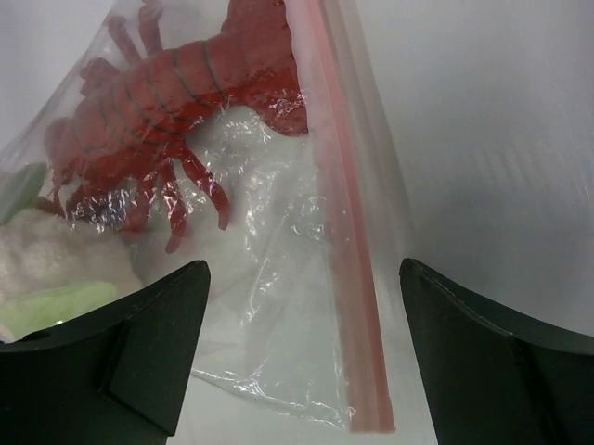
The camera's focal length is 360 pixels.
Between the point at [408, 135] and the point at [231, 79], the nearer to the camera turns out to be the point at [408, 135].
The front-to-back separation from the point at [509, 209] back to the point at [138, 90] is 2.3 inches.
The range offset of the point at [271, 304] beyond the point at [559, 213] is 3.2 inches.
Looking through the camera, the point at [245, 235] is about 8.0 inches away.
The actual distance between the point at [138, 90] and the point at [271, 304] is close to 5.1 inches.
